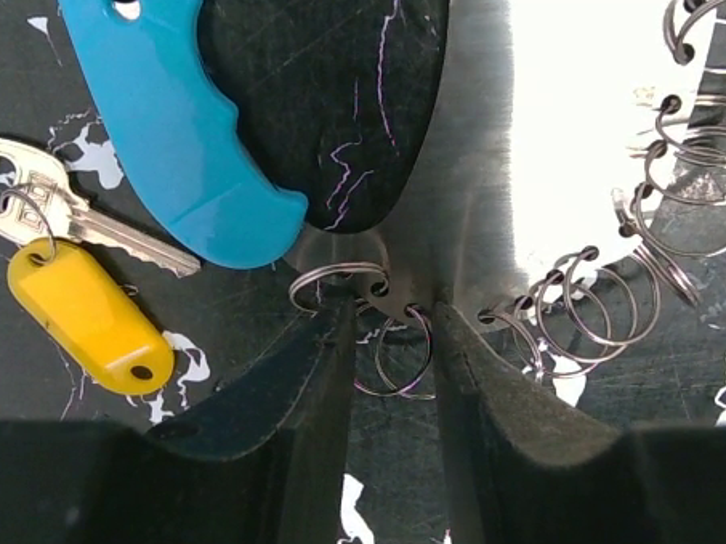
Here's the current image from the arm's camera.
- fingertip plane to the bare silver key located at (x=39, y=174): 1.8 centimetres.
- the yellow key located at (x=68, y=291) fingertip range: 7.8 centimetres.
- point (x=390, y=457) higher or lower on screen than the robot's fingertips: Lower.
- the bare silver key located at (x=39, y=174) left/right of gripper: Left.
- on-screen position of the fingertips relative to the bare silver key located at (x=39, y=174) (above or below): Below.
